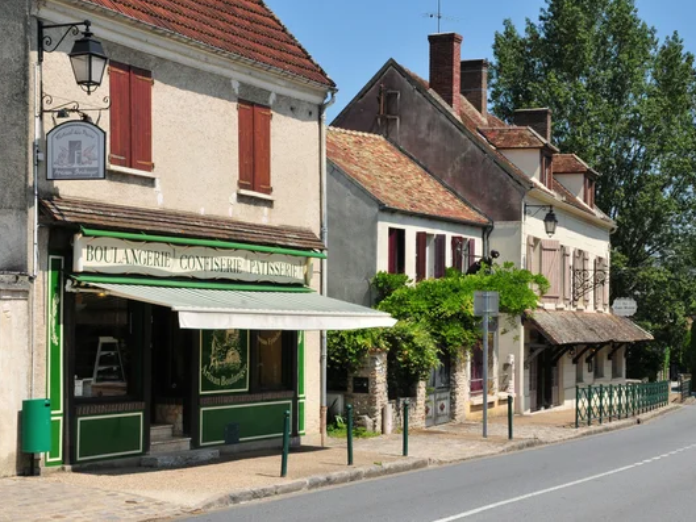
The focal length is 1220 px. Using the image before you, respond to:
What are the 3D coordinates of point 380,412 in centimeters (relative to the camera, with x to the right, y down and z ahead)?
(65, 301, 2426)

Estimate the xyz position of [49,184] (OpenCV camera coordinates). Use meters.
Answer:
(-3.71, -0.95, 15.18)

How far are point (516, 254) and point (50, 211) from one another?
21433 millimetres

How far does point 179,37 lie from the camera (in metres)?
17.4

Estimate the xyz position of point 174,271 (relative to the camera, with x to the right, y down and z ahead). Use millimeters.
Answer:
(-2451, 149, 17245)

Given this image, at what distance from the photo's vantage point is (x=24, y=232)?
14775mm

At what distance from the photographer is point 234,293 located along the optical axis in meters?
18.1

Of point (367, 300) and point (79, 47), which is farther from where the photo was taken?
point (367, 300)

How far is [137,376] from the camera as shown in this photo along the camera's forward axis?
1684cm

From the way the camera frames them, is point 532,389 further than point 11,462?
Yes

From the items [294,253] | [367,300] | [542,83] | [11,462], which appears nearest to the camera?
[11,462]

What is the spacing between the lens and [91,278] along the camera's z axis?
15.5 meters

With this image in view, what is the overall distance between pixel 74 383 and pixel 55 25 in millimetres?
4483

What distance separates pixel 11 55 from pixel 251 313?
14.8 feet

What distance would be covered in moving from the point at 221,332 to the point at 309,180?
3.71m

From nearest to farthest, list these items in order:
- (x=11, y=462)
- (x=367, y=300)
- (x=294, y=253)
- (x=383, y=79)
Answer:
(x=11, y=462), (x=294, y=253), (x=367, y=300), (x=383, y=79)

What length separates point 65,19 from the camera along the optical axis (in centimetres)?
1543

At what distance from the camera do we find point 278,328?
16.9 meters

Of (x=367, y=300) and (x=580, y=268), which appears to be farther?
(x=580, y=268)

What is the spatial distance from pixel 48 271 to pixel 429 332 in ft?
45.8

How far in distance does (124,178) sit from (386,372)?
370 inches

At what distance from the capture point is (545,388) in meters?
39.0

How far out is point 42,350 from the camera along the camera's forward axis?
15024 mm
